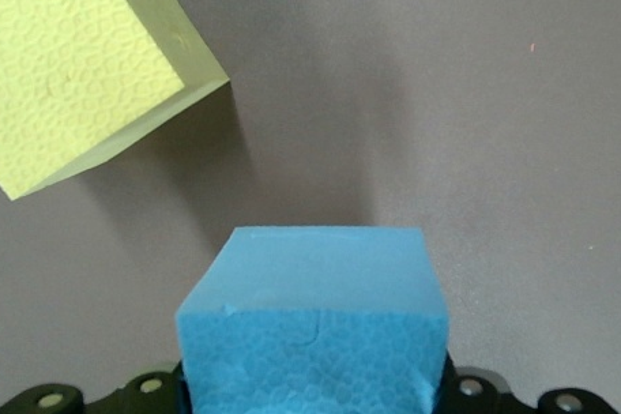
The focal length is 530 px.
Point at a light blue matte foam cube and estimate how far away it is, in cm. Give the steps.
Location: (312, 328)
Opposite edges: (183, 353), (444, 353)
Size in pixels = 444 - 183 = 261 px
Real size ≈ 5.8 cm
Depth = focal length × real size / size in pixels = 530 × 5.8 / 261 = 11.8 cm
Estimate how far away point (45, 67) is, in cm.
14.3
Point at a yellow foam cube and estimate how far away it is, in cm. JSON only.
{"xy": [60, 51], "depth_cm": 14.2}
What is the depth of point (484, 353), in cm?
23.2
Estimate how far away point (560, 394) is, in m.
0.11
